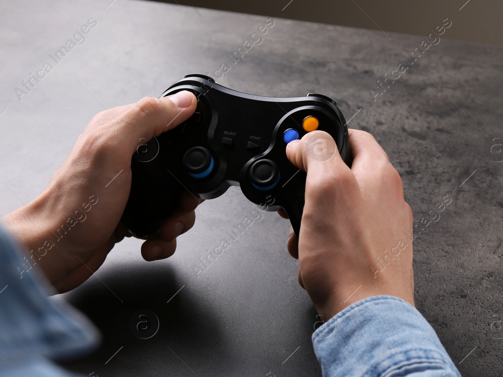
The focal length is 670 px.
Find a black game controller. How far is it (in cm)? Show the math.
Position in the image: (228, 153)
Edge pixels: (132, 184), (342, 114)
Span in the image = sqrt((342 - 132)^2 + (184 - 114)^2) = 221 px
Real span ≈ 14.8 cm
Depth = focal length * real span / span in the image = 670 * 14.8 / 221 = 44.9 cm
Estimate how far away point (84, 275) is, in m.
0.454
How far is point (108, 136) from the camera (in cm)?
44.1
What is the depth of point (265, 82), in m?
0.630
